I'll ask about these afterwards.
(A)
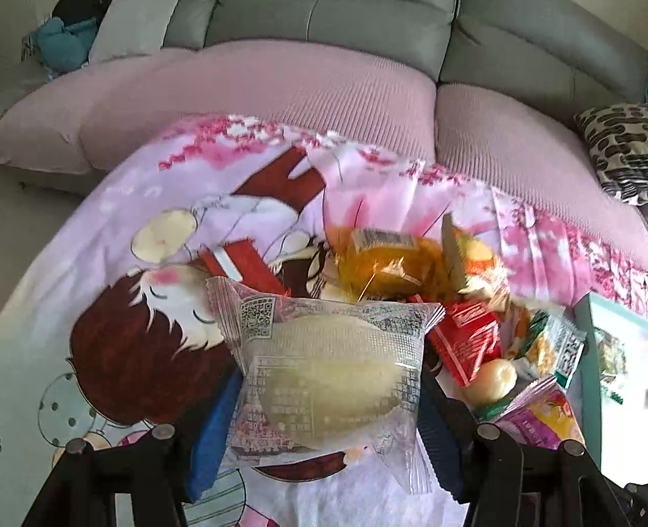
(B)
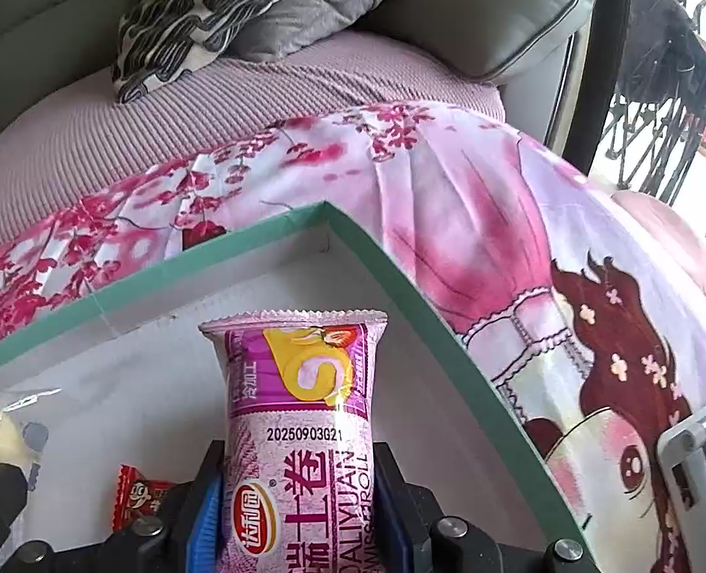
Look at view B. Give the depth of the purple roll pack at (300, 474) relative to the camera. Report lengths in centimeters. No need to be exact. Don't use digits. Nine centimetres
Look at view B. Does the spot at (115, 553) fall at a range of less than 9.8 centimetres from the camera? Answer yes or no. Yes
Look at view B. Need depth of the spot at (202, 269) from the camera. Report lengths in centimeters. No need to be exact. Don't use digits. Eighteen centimetres
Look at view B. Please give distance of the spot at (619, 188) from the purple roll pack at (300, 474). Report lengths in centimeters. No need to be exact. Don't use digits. One hundred thirty-seven centimetres
